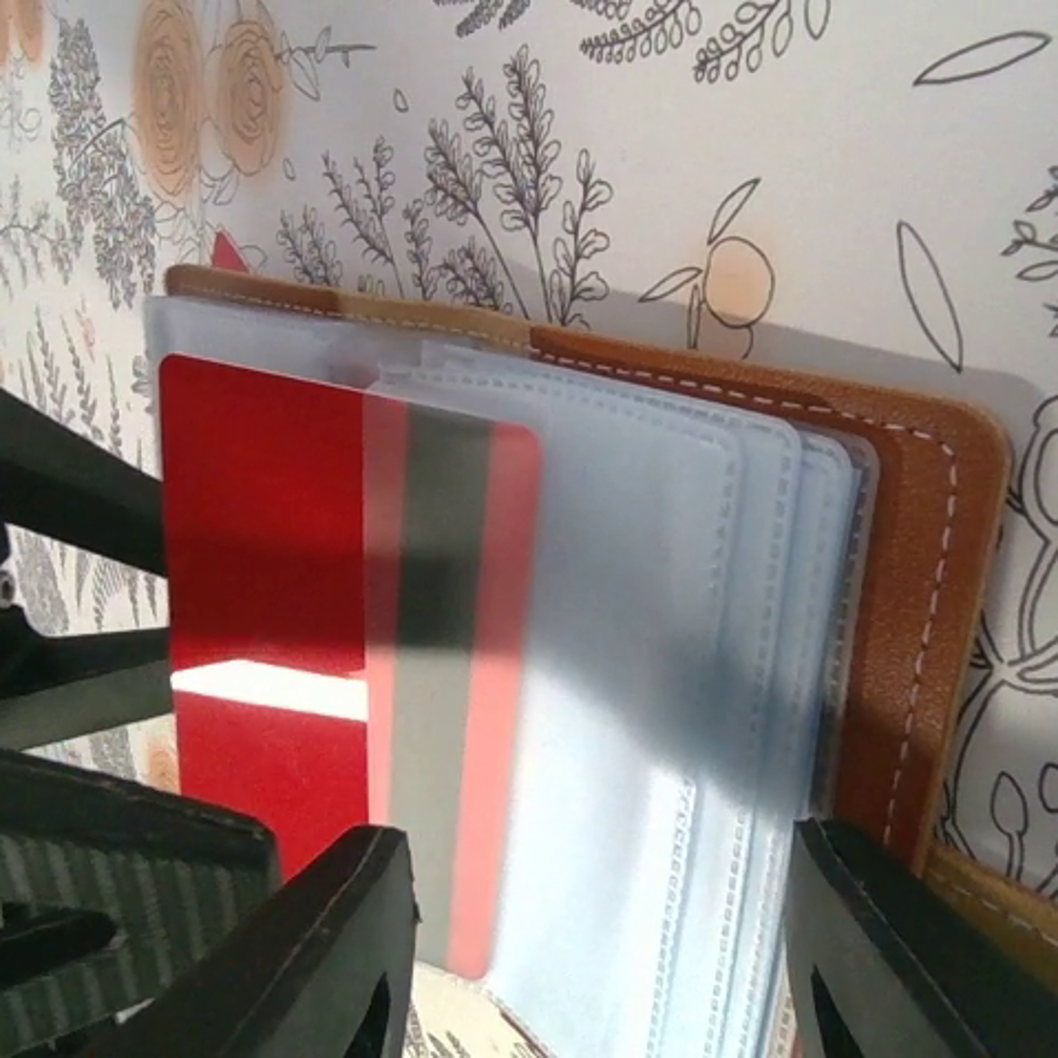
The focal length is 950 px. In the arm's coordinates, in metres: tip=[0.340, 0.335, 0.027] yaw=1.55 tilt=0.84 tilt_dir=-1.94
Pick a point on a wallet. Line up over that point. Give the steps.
Wallet: pixel (813, 484)
Where the gripper would land: (698, 830)
Gap right in the picture ≈ 0.014 m
Gap up in the picture ≈ 0.039 m
Picture right, in the arm's axes = (cos(yaw), sin(yaw)) = (cos(1.55), sin(1.55)) = (0.021, 1.000)
Picture up, in the arm's axes = (-sin(yaw), cos(yaw)) = (-1.000, 0.021)
Move = gap right · picture right + gap up · picture up = 0.014 · (0.021, 1.000) + 0.039 · (-1.000, 0.021) = (-0.039, 0.015) m
Goal = tip + move = (0.340, 0.335) + (-0.039, 0.015) = (0.301, 0.350) m
Length of the move = √((-0.039)² + 0.015²) = 0.042 m
Lined up before moving (within 0.02 m)? 0.042 ≥ 0.02, so no
